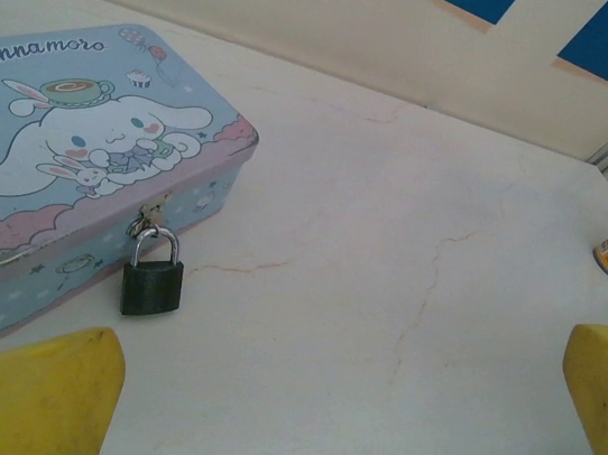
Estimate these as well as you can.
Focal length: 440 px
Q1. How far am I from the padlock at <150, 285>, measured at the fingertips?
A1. Approx. 188 mm.

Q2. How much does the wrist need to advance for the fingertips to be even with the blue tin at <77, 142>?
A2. Approx. 141 mm.

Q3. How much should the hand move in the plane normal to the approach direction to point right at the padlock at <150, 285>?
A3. Left: 106 mm; down: 86 mm.

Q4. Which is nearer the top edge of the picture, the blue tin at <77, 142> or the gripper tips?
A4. The blue tin at <77, 142>.

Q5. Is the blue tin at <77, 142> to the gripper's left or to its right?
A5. Left.

